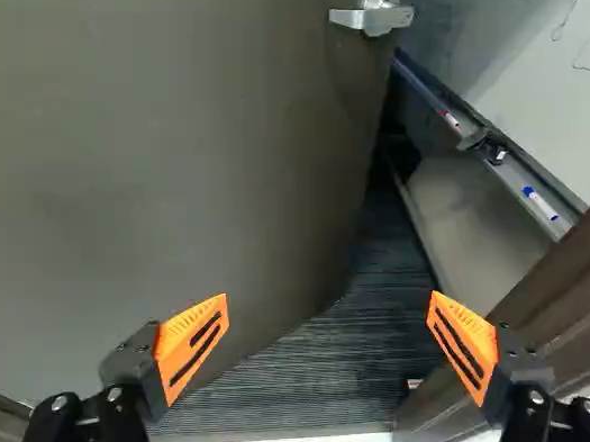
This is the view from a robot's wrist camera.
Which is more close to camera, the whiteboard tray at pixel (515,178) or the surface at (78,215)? The surface at (78,215).
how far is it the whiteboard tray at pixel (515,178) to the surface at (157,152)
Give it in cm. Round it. About 85 cm.
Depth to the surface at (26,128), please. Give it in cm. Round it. About 34 cm.
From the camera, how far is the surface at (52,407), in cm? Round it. About 10 cm.
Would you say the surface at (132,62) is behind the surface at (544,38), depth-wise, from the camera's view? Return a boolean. False
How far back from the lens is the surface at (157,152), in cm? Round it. About 43 cm.
